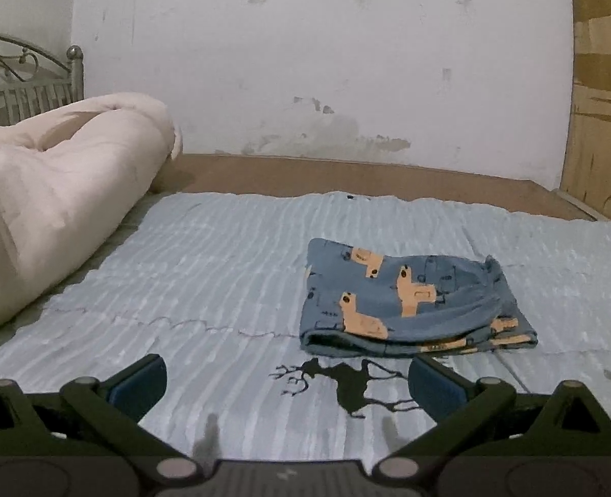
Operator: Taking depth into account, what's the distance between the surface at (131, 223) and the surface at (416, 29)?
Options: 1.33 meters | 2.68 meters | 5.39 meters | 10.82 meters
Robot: 1.33 meters
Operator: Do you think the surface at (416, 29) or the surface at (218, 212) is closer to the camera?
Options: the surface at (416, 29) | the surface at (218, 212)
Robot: the surface at (218, 212)
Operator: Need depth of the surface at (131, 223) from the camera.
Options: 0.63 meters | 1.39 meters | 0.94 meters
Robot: 0.63 meters
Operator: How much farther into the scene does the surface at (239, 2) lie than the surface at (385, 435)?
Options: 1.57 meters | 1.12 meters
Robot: 1.12 meters
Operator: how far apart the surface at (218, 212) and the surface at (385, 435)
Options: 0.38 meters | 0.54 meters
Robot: 0.54 meters
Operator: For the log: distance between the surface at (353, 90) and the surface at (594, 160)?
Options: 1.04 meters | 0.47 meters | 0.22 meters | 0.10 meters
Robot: 1.04 meters
